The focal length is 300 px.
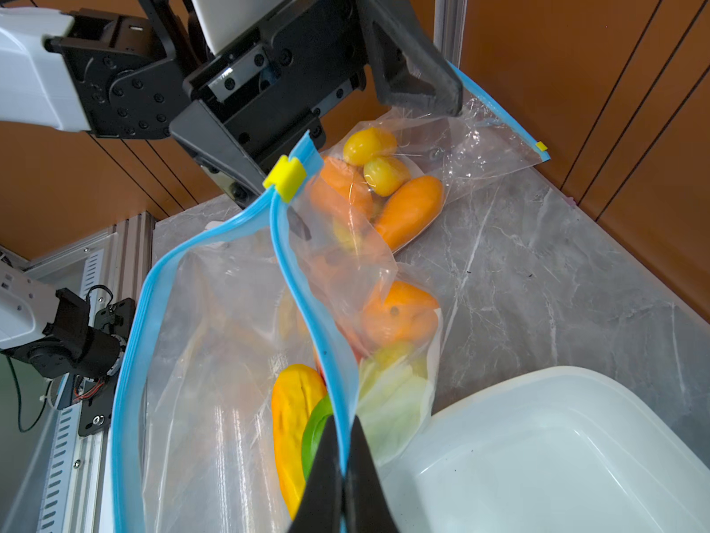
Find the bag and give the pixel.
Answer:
(212, 368)

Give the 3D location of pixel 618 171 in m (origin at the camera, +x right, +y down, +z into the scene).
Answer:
(0.363, -0.122, 0.425)

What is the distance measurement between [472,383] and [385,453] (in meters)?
0.192

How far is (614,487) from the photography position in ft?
1.028

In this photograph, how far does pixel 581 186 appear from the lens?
1.605ft

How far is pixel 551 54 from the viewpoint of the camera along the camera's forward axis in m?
0.444

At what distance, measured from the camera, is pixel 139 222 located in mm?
631

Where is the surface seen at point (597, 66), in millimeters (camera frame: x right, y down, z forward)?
(314, -242, 395)

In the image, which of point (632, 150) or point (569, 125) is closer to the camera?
point (632, 150)

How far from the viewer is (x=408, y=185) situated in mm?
458

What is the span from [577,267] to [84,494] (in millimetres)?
727

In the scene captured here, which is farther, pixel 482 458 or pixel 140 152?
pixel 140 152

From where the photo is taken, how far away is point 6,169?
0.496m

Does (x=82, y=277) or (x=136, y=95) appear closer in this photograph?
(x=136, y=95)

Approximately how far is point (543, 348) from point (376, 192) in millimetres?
296

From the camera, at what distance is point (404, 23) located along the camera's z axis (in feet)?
0.464

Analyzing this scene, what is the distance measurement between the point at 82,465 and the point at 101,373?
11.2 centimetres

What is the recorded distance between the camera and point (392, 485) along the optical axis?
13.45 inches
